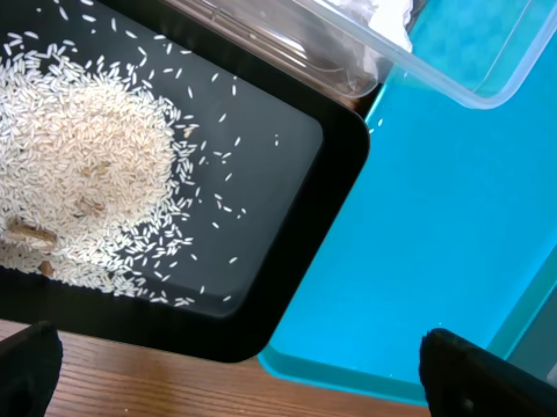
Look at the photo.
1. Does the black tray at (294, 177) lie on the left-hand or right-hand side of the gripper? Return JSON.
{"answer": "right"}
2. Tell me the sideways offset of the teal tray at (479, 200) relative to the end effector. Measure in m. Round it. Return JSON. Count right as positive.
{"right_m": 0.21}
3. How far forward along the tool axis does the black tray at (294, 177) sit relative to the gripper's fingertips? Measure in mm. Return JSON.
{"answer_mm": 184}
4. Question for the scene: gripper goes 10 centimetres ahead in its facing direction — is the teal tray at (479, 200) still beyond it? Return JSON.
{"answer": true}
